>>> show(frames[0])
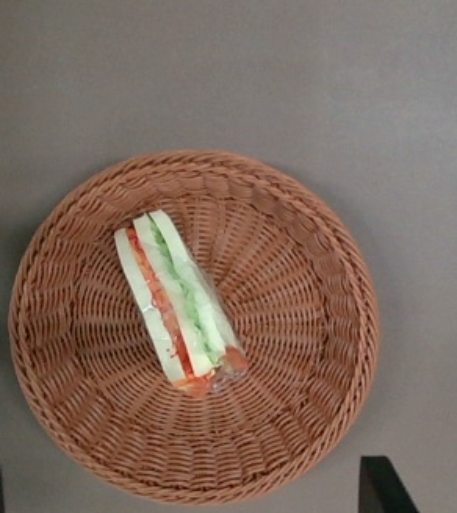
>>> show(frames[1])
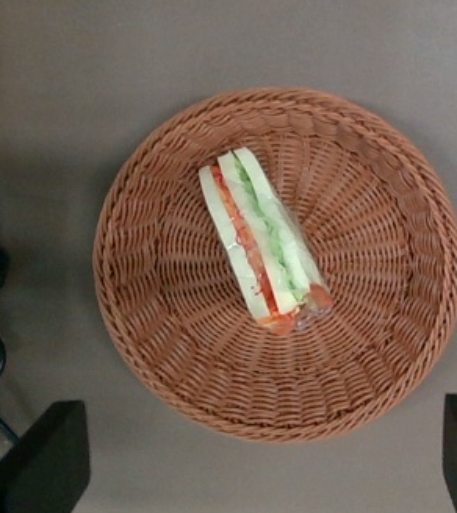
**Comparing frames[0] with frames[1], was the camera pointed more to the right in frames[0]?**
yes

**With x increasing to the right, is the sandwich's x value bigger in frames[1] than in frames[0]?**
yes

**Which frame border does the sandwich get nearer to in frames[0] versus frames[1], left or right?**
left

